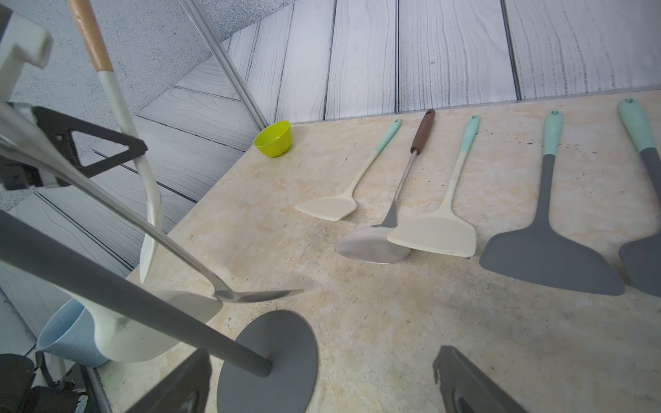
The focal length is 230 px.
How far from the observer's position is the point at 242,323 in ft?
1.128

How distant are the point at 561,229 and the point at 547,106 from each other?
229 millimetres

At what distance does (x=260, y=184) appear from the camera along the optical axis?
57.6cm

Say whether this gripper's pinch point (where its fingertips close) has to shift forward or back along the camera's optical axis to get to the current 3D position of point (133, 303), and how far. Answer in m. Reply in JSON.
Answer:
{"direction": "forward", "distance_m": 0.061}

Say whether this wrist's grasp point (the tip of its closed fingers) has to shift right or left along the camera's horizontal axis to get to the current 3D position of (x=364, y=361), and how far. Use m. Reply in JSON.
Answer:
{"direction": "right", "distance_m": 0.041}

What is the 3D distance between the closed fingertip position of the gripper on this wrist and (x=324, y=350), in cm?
20.2

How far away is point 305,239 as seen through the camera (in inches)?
15.64

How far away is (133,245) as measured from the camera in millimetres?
604

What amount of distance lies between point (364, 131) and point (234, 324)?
447 mm

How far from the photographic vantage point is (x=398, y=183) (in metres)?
0.393

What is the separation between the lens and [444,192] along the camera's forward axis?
345 millimetres

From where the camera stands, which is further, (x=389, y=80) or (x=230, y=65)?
(x=230, y=65)

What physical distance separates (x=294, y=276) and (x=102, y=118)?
1.921 feet

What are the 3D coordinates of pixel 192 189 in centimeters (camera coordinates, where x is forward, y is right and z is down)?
(69.4, -40.3, -8.4)

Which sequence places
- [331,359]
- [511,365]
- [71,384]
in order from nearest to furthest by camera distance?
1. [511,365]
2. [331,359]
3. [71,384]

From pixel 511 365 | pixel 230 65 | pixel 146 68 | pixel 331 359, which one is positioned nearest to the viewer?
pixel 511 365

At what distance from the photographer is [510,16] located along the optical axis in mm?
359

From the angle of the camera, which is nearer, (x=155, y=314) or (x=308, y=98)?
(x=155, y=314)

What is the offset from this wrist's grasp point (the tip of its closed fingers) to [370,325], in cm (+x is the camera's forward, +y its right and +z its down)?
(17.6, 5.1, 6.4)

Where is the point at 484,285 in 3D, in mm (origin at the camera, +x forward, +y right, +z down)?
(249, 171, 66)

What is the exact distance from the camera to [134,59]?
0.564 metres

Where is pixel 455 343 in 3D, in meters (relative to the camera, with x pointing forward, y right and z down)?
(0.228, 0.128, 0.114)

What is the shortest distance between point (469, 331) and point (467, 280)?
0.051m

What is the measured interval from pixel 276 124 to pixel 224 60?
0.257 meters

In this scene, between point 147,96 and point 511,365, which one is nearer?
point 511,365

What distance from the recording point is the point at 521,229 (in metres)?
0.269

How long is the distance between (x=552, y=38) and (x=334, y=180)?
388 millimetres
